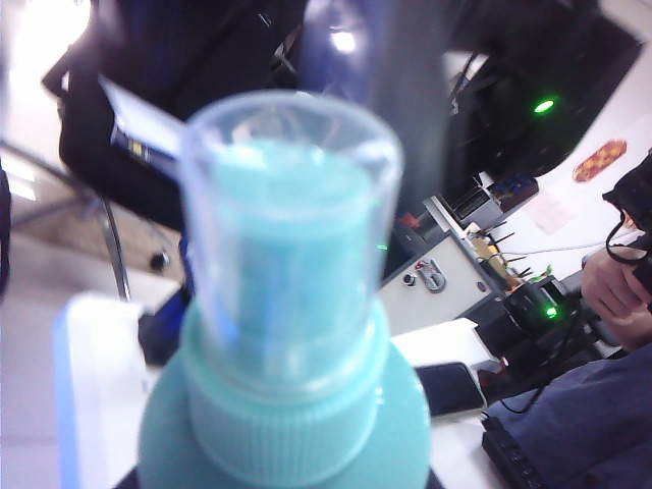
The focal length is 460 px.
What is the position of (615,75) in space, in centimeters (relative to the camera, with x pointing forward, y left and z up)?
(30.0, -18.2, 11.0)

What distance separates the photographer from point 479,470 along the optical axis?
509 millimetres

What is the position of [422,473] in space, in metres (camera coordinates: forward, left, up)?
(0.073, -0.014, -0.036)

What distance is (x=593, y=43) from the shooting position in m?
0.288

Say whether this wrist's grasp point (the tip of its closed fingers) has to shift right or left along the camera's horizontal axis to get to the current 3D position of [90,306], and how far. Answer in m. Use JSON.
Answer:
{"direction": "left", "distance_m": 0.173}

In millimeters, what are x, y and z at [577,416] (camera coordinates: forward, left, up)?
(599, -313, -220)

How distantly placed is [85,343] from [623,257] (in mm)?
491

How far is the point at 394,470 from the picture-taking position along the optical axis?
2.86 inches

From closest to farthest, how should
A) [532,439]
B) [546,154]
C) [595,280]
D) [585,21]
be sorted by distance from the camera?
[585,21], [546,154], [595,280], [532,439]

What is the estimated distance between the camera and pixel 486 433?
0.535 m

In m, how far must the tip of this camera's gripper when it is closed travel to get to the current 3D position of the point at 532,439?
0.608

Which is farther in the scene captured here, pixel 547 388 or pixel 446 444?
pixel 547 388

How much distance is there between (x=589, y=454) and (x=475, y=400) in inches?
6.00

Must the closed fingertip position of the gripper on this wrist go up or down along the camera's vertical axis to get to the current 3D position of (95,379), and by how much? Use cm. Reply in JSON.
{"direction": "down", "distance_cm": 5.2}

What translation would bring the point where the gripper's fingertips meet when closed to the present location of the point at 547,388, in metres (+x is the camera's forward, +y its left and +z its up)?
(0.580, -0.318, -0.170)

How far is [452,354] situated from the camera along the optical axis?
0.636 m

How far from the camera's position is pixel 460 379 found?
591mm

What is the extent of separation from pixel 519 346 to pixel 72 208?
1.065 metres

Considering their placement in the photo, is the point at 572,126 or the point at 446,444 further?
the point at 446,444

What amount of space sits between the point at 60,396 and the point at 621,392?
2.040 ft

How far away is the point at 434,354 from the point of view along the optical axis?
632 mm

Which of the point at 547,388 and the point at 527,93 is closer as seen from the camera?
the point at 527,93

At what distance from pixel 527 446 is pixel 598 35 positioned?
1.645 ft

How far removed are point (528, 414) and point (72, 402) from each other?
22.50 inches

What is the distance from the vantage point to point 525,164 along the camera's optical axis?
0.342m

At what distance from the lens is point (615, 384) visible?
60.3 cm

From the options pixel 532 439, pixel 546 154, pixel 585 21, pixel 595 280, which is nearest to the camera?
pixel 585 21
